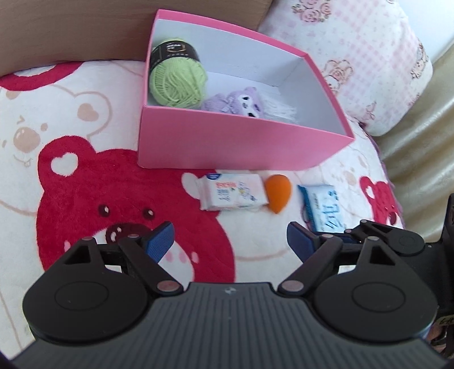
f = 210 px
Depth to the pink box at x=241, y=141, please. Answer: 0.222 metres
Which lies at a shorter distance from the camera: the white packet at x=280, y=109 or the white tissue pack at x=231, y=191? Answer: The white tissue pack
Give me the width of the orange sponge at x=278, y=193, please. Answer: 0.037 metres
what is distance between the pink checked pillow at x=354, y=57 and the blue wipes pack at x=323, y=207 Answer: 0.353 metres
